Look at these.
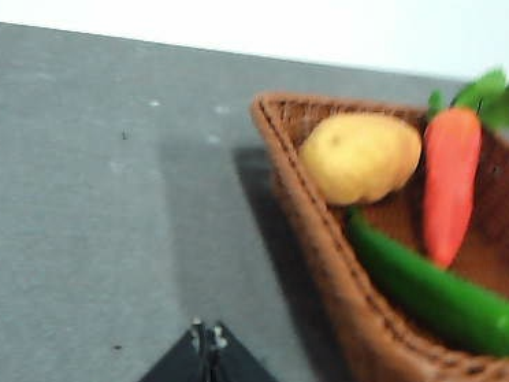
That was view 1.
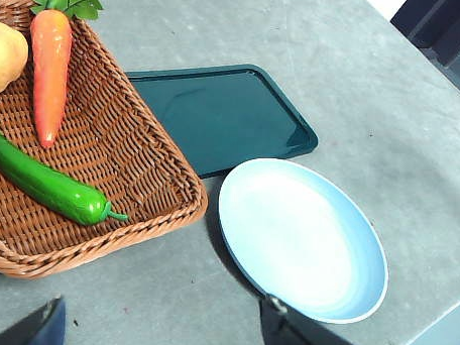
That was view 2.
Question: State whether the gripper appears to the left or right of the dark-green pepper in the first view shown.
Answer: Left

